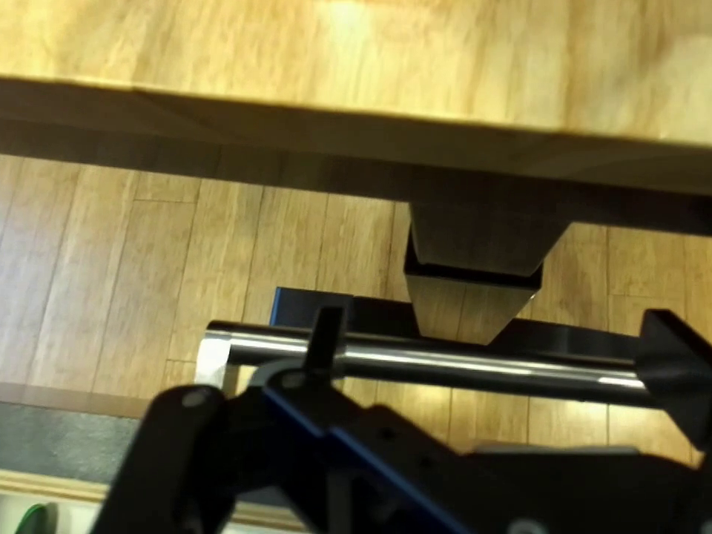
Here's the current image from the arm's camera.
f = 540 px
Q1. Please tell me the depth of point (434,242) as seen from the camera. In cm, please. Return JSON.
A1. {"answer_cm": 32.4}

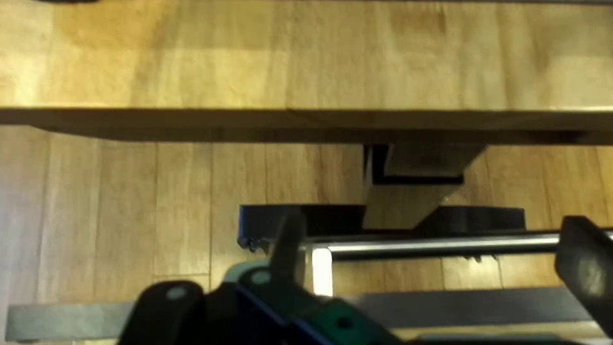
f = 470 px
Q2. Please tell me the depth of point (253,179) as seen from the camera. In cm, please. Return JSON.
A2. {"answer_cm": 119.8}

